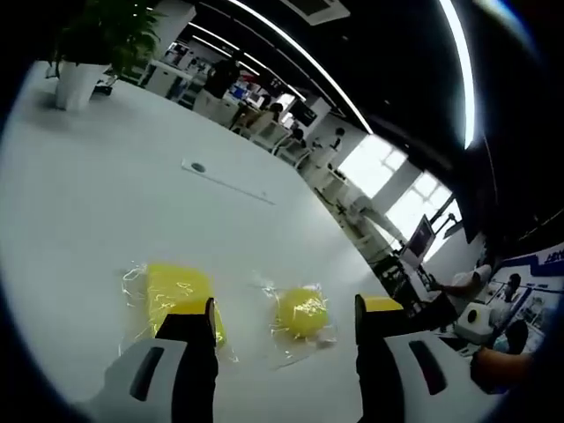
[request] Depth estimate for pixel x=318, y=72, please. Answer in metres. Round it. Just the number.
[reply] 4.04
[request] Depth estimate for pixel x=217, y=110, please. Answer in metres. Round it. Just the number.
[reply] 2.42
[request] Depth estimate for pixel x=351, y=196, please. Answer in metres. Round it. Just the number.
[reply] 4.86
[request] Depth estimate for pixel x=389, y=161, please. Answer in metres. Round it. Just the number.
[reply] 4.63
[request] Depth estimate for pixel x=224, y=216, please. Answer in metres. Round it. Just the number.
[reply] 0.35
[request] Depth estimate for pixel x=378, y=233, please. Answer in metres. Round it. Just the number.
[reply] 2.02
